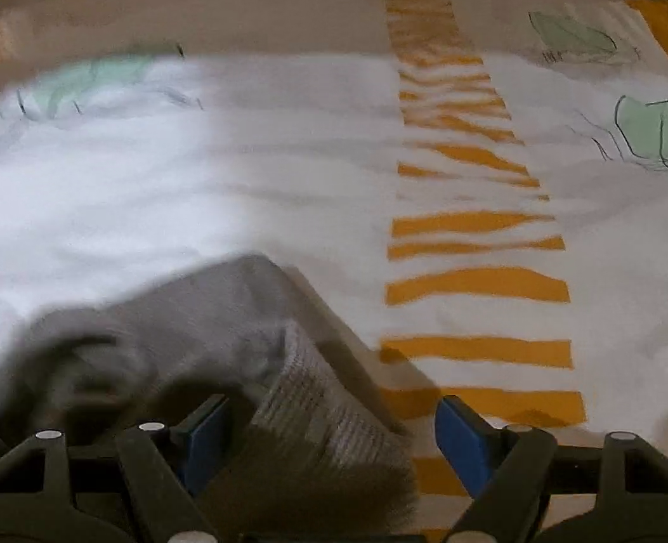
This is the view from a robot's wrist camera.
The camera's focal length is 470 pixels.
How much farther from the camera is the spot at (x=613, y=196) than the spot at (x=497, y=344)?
Roughly 0.074 m.
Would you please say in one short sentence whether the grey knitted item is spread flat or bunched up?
It is bunched up.
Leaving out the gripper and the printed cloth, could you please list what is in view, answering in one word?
Garment
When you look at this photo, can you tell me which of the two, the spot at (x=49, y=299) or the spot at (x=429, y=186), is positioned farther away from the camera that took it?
The spot at (x=429, y=186) is deeper.
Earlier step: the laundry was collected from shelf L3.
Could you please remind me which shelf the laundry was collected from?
Shelf L3
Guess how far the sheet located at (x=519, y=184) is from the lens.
0.289 m or so.
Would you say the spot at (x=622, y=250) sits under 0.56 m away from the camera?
yes
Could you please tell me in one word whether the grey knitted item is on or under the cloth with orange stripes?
On
